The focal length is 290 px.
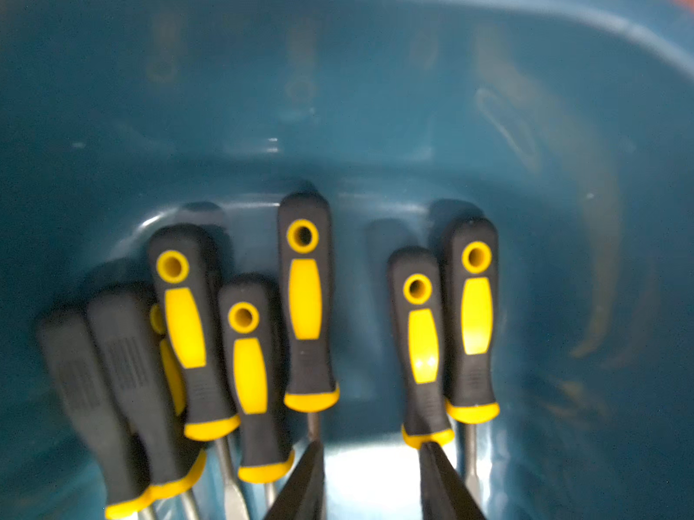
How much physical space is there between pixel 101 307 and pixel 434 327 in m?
0.090

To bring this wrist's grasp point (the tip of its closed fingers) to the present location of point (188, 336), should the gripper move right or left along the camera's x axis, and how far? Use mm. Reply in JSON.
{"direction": "left", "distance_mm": 51}

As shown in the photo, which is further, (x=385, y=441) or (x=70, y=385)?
(x=385, y=441)

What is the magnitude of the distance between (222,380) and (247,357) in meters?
0.011

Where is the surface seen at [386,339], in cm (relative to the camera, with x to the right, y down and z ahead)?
(1.4, 2.6, 9.9)

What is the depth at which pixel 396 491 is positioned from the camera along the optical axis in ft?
0.336

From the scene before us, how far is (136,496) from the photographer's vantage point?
0.085 metres

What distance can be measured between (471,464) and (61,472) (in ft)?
0.421

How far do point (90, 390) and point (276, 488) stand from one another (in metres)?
0.062

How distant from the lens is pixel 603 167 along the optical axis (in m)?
0.055

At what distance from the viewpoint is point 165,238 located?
0.083 meters

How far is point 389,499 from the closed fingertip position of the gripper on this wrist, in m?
0.030

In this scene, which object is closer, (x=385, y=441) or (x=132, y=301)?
(x=132, y=301)

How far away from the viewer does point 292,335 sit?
3.35 inches

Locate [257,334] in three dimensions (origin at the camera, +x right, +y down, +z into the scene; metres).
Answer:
(-0.025, 0.020, 0.084)

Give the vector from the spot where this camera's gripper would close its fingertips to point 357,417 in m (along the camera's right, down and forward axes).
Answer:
(-0.003, -0.005, 0.010)

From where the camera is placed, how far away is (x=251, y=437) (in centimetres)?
8.5

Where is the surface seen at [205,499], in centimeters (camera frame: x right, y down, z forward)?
(-4.8, 7.7, 9.9)

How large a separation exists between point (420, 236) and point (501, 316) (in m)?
0.040

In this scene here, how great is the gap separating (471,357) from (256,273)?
0.230ft

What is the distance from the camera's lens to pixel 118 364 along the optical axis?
8.0 centimetres

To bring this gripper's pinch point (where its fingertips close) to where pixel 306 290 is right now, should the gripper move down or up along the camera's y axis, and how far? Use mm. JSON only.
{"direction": "up", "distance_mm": 49}

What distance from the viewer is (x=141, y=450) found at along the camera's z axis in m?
0.088

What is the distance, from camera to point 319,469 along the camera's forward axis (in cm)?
7.7
